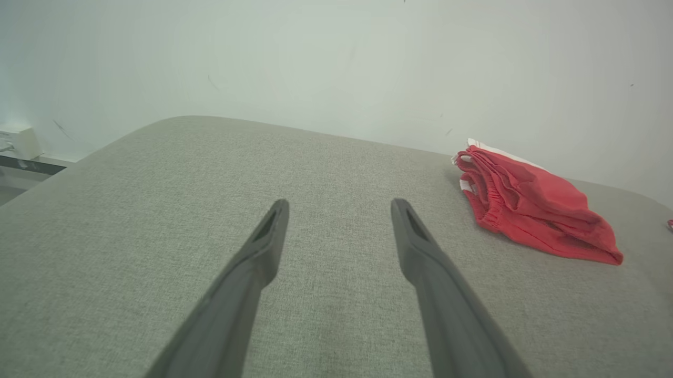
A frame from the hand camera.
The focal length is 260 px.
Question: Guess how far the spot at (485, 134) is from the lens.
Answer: approximately 63.3 cm

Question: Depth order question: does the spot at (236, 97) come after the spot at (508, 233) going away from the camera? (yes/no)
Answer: yes

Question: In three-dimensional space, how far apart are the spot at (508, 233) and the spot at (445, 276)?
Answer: approximately 24.3 cm

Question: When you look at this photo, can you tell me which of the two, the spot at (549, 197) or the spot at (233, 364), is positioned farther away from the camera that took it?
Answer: the spot at (549, 197)

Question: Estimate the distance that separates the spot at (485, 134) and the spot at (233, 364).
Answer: approximately 72.7 cm

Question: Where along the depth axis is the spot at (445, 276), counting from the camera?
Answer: approximately 7.0 cm

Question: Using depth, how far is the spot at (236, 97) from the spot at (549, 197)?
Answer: approximately 64.1 cm

